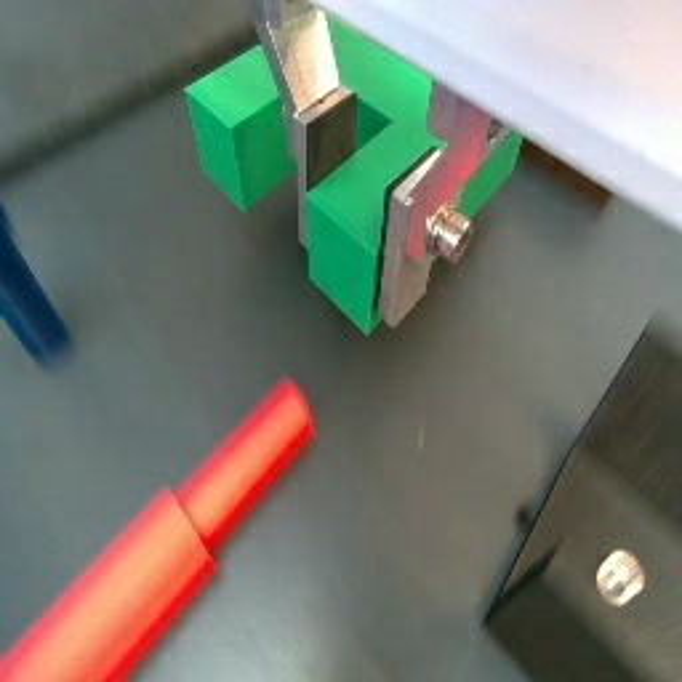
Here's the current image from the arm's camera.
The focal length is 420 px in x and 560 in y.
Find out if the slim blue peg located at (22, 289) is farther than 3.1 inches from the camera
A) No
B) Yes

B

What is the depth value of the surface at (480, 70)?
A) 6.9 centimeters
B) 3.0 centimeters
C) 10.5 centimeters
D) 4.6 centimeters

A

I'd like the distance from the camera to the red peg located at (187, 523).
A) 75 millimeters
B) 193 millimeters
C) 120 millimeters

C

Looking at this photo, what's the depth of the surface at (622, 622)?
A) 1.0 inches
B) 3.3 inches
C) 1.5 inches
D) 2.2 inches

B

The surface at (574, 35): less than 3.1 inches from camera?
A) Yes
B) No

A

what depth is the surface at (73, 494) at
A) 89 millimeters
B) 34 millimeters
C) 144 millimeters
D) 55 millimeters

C

